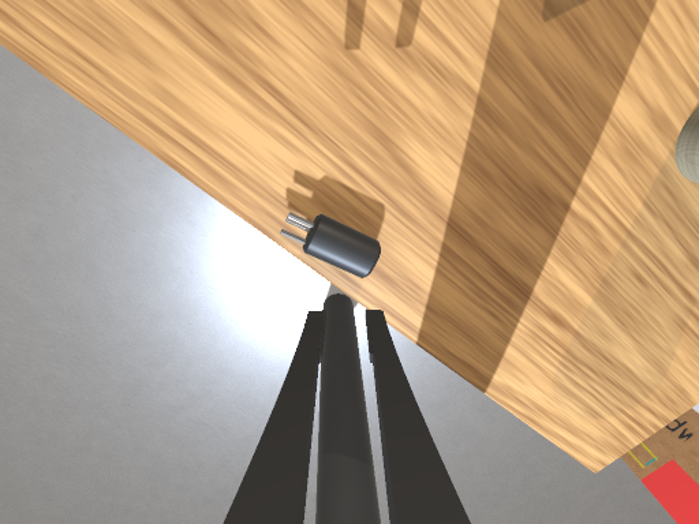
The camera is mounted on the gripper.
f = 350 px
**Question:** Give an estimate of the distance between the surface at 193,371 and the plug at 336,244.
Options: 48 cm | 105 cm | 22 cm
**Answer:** 105 cm

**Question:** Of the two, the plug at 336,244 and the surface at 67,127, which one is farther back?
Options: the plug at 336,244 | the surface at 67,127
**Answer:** the surface at 67,127

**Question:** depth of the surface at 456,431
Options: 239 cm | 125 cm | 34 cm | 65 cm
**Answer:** 125 cm

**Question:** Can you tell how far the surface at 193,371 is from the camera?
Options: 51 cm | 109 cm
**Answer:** 109 cm

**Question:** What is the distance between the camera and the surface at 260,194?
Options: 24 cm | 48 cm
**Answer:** 24 cm

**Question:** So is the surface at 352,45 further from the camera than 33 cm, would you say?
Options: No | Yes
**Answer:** No

